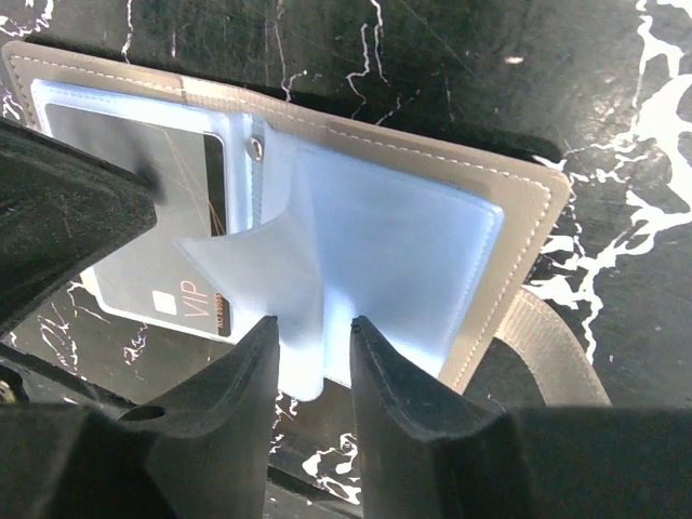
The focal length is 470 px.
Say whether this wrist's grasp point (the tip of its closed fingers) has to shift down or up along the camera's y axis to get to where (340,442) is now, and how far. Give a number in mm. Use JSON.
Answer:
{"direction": "down", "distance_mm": 69}

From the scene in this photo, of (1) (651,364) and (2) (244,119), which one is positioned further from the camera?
(1) (651,364)

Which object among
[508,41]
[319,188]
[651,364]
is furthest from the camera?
[651,364]

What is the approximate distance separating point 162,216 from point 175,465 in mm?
111

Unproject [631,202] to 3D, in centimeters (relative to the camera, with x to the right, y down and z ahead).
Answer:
(6.8, -1.4, 11.6)

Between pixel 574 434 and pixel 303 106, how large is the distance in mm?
107

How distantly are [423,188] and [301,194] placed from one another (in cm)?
3.3

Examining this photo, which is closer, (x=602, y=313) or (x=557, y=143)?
(x=557, y=143)

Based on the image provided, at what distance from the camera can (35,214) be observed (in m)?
0.105

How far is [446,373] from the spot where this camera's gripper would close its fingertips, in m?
0.048

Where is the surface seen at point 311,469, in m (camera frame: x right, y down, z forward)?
(-0.019, 0.116, 0.256)

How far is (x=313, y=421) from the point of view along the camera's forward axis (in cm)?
22.2

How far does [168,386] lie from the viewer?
24.2 centimetres

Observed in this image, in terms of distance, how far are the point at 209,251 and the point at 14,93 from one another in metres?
0.084

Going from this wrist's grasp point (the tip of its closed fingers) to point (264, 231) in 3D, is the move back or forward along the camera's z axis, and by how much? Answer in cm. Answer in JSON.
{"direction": "back", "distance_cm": 1.8}

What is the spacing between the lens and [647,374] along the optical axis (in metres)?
0.148

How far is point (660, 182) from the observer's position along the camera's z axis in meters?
0.111

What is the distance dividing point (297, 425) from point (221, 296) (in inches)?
3.83

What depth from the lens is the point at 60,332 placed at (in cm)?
23.9

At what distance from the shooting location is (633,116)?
104mm

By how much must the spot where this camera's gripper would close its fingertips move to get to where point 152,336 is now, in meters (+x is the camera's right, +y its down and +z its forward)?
(-0.080, 0.016, 0.066)

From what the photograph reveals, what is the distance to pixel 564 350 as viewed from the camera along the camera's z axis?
13.2 cm

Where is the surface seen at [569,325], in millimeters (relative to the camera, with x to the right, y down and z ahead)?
(67, 20, 144)

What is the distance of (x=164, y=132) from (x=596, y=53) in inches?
4.09

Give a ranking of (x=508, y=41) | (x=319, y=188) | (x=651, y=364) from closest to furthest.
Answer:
(x=508, y=41) → (x=319, y=188) → (x=651, y=364)

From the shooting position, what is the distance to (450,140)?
0.118 m
